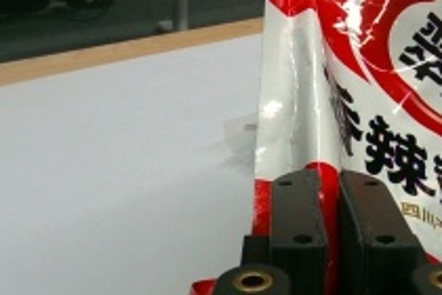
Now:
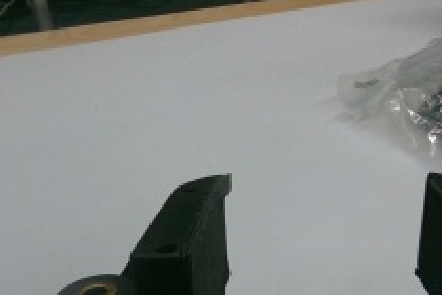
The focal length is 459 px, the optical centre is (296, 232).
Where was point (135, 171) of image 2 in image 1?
[12, 233]
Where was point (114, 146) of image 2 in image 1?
out of view
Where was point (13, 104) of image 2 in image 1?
out of view
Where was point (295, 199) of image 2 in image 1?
[175, 251]
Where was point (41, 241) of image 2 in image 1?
out of view
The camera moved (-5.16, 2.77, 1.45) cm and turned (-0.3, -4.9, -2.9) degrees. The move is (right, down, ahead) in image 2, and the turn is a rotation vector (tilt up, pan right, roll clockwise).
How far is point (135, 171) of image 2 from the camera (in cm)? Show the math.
In image 1: (12, 233)
Lens distortion: small
Without the rotation = (12, 233) rotated by (0.3, 4.9, 2.9) degrees = (64, 218)
Parallax in x = 64 - 135 = -71 px
Pixels from centre = 64 - 296 = -232 px
Depth = (focal length · move right - pixels from centre · move ahead) / parallax = (459 · (-5.16) - (-232) · 1.45) / (-71) = (-2368.44 - (-336.4)) / (-71) = -2032.04 / (-71) = 28.6 cm
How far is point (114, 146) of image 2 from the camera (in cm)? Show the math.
In image 1: out of view, so can't triangulate
Estimated depth ≈ 29.2 cm
